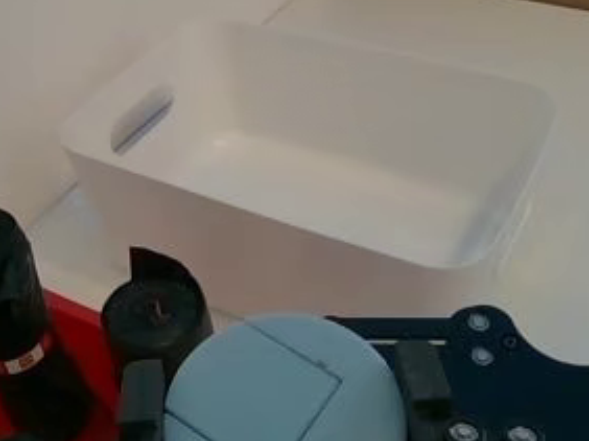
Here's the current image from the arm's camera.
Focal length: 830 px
The distance from the camera to the lid at (276, 429) is 17.5 cm.
The z-distance from the camera to the spot at pixel (328, 120) is 66.0 cm.
The distance separating the lid at (276, 429) and the spot at pixel (328, 120) is roughly 50.1 cm.
Between the spot at pixel (297, 383) and the spot at pixel (107, 327), the one more in the foreground is the spot at pixel (297, 383).
Of the spot at pixel (477, 408) and the spot at pixel (414, 364), the camera is farther from the spot at pixel (477, 408).
The range from the camera to the spot at pixel (542, 400) is 22.0 cm.
A string stretched from the spot at pixel (297, 383) to the spot at pixel (107, 327) would measure 19.5 cm.
